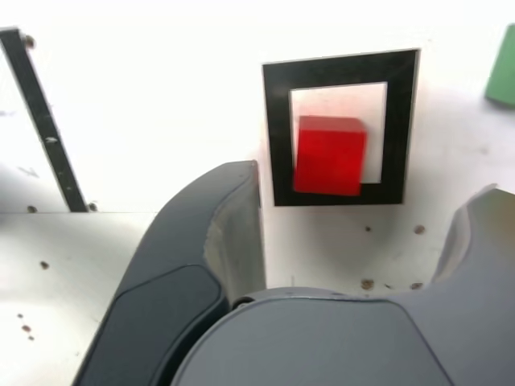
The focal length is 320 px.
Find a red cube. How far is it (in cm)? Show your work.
Position in the image: (331, 141)
Opposite edges: (298, 152), (363, 158)
Apparent size = √((363 − 298)² + (158 − 152)²) = 65 px
Physical size ≈ 3.8 cm
Distance from the camera = focal length × physical size / apparent size = 320 × 3.8 / 65 = 18.7 cm
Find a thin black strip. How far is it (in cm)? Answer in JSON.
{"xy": [18, 59], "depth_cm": 23.2}
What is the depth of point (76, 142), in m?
0.25
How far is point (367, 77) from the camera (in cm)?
20.1
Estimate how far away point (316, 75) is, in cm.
20.5
